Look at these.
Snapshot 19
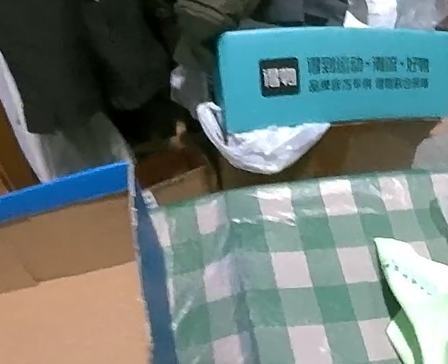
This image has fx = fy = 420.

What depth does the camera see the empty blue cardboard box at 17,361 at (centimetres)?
30.1
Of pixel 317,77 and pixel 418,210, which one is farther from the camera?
pixel 317,77
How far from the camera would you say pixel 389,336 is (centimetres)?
28.9
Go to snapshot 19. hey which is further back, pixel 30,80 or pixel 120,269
pixel 30,80
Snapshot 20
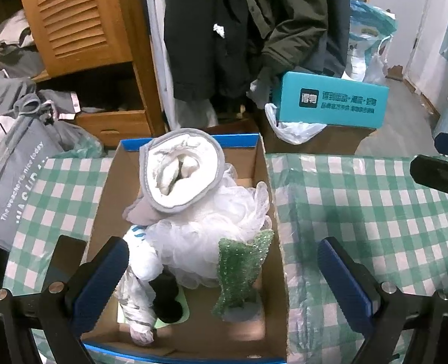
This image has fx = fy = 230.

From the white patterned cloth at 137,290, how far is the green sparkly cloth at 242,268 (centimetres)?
14.3
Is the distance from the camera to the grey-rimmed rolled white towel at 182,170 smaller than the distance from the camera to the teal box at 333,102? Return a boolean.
true
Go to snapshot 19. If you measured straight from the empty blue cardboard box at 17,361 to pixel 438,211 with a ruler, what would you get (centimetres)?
41.3
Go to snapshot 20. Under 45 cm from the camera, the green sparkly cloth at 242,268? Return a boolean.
true
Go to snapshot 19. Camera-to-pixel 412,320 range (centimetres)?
26.4
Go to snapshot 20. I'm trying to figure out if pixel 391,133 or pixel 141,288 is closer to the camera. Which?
pixel 141,288
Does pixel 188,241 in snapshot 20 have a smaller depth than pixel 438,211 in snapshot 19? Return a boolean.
true
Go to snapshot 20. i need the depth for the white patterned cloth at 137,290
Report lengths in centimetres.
25.3
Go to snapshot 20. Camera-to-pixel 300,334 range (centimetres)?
25.7
